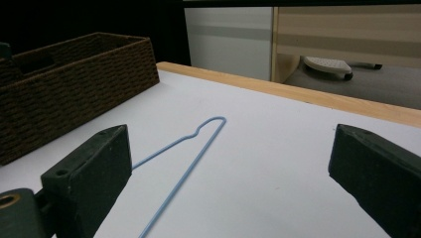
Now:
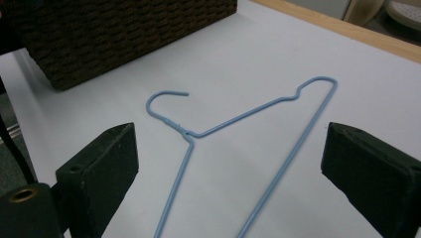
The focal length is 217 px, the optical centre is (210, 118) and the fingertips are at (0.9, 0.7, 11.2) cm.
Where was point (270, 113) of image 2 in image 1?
[174, 149]
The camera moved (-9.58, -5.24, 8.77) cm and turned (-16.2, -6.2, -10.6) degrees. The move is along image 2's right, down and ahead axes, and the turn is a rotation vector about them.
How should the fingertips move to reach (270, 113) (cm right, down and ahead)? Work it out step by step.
Match in image 1: (174, 149)
Lens distortion: small
Without the rotation = (174, 149) rotated by (16.2, 6.2, 10.6) degrees = (198, 83)
Shift in x = 198 - 270 = -72 px
Pixels from centre = 198 - 210 = -12 px
Depth = (focal length × move right - pixels from centre × move ahead) / shift = (217 × (-9.58) - (-12) × 8.77) / (-72) = (-2078.86 - (-105.24)) / (-72) = -1973.62 / (-72) = 27.4 cm
Right of the camera = (x - centre x) × depth / focal length = (270 - 210) × 27.4 / 217 = 7.6 cm
Down from the camera = (y - centre y) × depth / focal length = (113 - 118) × 27.4 / 217 = -0.6 cm
From the fingertips = (right, down, depth) - fingertips = (7.6, -0.6, 27.4) - (0.9, 0.7, 11.2) = (6.7, -1.3, 16.2) cm
Between the fingers? no
